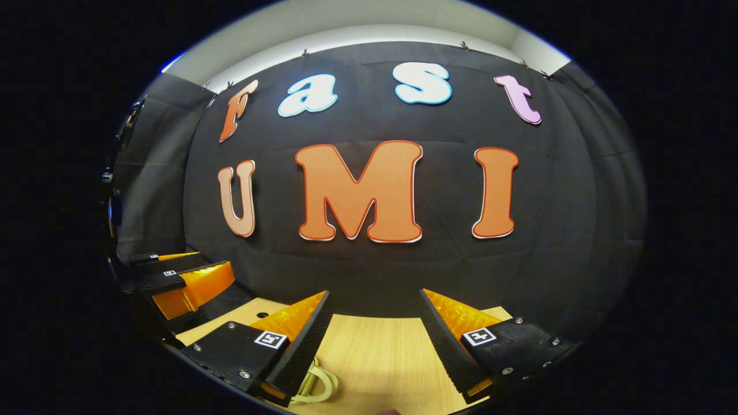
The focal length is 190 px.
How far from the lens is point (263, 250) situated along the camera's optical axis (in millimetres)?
576

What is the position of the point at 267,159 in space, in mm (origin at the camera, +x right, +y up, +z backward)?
(-343, 200, -535)

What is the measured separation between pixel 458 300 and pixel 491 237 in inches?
11.17

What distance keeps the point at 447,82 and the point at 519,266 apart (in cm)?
77.0

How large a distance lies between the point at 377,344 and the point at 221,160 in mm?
993

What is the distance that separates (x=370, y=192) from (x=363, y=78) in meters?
0.449

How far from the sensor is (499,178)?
0.453m

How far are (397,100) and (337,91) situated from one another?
20.3 centimetres

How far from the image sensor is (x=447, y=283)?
0.529 m

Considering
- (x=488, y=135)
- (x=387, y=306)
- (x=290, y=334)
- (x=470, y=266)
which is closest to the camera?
(x=290, y=334)

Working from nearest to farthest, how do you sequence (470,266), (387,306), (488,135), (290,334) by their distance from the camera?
(290,334) < (488,135) < (470,266) < (387,306)

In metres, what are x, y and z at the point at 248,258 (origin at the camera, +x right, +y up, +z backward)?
(-0.472, -0.204, -0.593)

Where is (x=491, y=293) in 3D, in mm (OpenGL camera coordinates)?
(458, -347, -523)

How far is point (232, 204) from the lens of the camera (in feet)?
1.867

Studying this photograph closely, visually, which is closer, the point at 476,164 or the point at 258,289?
the point at 476,164

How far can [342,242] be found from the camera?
53.6 centimetres

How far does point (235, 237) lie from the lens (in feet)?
1.918

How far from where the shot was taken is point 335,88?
19.10 inches

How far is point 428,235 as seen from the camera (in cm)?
50.3

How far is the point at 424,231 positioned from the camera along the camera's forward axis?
502 mm

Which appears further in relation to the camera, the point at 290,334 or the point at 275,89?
the point at 275,89

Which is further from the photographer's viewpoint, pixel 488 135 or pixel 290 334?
pixel 488 135

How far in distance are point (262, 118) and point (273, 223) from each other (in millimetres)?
453
